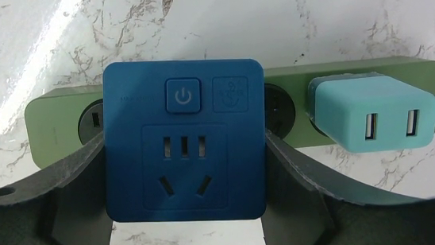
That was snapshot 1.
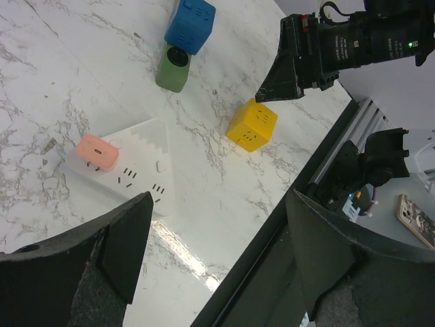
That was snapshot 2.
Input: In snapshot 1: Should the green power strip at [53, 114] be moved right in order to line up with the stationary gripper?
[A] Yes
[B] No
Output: [A]
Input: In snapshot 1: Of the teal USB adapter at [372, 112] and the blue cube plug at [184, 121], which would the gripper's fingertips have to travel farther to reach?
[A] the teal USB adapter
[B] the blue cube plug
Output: [A]
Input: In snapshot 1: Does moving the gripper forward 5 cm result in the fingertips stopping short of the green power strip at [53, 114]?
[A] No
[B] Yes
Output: [A]
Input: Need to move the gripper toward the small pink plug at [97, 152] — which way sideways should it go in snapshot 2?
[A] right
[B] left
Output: [B]
